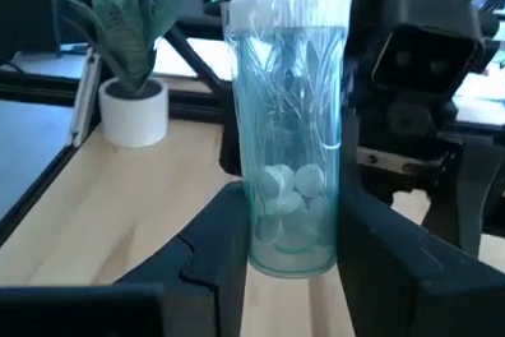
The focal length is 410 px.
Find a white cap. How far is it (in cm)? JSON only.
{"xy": [288, 12], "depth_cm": 8.6}
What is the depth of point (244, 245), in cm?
8.8
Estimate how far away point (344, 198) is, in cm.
9.4
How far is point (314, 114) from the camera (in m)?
0.090
